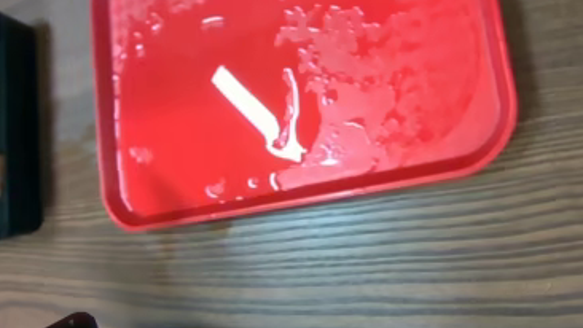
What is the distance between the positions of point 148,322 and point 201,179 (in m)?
0.154

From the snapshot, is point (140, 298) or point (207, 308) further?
point (140, 298)

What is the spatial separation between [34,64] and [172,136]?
24.2cm

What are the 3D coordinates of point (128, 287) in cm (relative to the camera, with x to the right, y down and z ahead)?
(-16.1, 12.3, 54.1)

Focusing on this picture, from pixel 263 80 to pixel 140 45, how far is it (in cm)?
16.3

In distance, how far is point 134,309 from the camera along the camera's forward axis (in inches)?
21.05

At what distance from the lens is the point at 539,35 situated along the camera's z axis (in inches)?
13.05

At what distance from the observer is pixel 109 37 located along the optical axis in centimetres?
57.0

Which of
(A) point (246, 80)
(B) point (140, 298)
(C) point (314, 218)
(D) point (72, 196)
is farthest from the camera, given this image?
(D) point (72, 196)

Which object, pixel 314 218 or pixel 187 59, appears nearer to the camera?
pixel 314 218

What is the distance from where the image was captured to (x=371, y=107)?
39.7 centimetres

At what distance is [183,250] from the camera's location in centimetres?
50.2

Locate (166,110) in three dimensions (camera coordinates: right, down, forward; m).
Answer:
(-0.120, -0.052, 0.519)

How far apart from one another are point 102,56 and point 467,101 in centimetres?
39.0

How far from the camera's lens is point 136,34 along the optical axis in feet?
1.803

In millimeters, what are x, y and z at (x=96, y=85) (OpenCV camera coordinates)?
(-200, -82, 558)

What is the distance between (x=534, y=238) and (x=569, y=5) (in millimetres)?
157

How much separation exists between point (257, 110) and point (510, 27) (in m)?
0.220

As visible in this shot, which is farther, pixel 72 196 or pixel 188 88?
pixel 72 196

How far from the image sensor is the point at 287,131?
0.440 metres

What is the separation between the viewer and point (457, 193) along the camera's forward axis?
0.359m

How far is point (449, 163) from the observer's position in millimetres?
361

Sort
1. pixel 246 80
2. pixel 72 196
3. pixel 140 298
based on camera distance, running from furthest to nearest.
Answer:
pixel 72 196 > pixel 140 298 > pixel 246 80
